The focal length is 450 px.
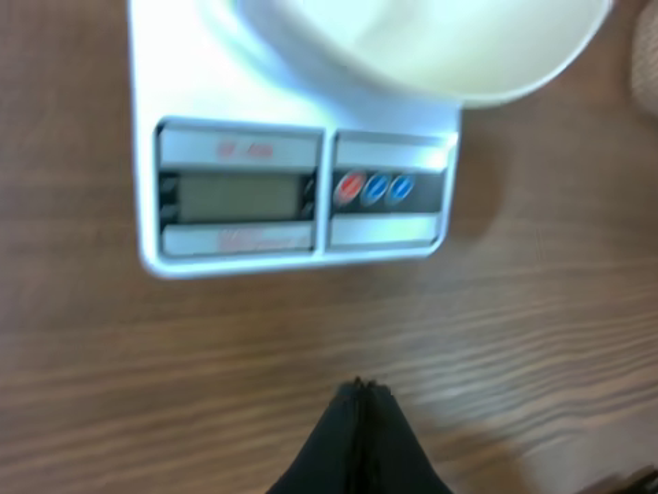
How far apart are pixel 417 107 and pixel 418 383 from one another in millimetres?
163

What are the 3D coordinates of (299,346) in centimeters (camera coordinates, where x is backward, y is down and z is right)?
(-23.2, 5.1, -1.5)

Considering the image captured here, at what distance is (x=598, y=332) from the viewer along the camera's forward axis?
0.344 meters

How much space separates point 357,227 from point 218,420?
11.5cm

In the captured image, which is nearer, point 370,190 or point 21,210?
point 21,210

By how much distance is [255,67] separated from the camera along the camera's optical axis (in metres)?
0.179

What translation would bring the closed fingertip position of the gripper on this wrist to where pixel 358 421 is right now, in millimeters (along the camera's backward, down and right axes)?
(16, -3, -3)

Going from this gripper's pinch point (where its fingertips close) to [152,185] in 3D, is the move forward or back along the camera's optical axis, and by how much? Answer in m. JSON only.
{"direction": "forward", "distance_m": 0.080}

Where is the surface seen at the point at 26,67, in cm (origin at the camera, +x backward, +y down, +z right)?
(-17.0, -6.5, -10.8)

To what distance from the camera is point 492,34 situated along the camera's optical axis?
170 millimetres

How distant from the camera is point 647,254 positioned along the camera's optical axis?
36.0 cm

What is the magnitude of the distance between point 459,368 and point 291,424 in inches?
4.56

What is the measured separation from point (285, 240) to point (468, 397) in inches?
6.92

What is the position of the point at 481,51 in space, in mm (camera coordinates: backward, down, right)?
(-167, -76, 59)

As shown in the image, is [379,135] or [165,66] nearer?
[165,66]

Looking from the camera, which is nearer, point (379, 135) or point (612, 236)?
point (379, 135)

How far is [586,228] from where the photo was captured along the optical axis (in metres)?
0.318

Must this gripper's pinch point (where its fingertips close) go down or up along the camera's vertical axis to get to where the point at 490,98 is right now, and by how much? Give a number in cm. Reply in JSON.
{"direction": "up", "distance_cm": 7.9}

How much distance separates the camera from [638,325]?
1.214 ft

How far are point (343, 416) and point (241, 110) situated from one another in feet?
0.454

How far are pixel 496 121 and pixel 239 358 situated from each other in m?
0.202

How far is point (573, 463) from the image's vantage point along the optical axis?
35.7 centimetres

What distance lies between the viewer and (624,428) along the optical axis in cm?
38.5

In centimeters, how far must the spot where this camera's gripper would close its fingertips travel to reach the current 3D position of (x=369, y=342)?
15.7

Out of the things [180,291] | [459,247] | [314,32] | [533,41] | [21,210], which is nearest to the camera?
[314,32]

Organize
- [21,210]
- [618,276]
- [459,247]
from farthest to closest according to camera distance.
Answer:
1. [618,276]
2. [459,247]
3. [21,210]

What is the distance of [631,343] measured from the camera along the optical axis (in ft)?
1.210
